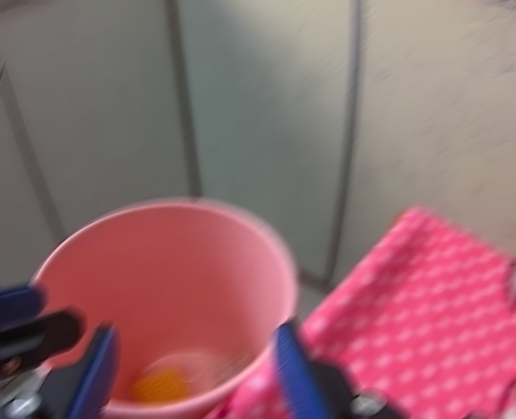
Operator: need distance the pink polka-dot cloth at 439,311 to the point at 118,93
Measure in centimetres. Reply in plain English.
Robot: Approximately 61.8 cm.
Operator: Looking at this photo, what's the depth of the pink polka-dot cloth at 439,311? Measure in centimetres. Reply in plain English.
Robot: Roughly 25.9 cm from the viewpoint.
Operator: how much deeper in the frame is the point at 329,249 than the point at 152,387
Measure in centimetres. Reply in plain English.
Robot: The point at 329,249 is farther by 33.8 cm.
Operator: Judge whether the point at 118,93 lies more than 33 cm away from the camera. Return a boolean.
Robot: true
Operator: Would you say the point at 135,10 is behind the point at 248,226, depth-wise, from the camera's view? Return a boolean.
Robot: true
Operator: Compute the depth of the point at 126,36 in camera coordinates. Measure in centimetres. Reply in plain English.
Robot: Approximately 61.5 cm.
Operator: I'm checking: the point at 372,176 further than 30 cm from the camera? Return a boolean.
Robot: true
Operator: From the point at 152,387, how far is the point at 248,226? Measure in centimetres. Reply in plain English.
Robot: Estimated: 25.1 cm.
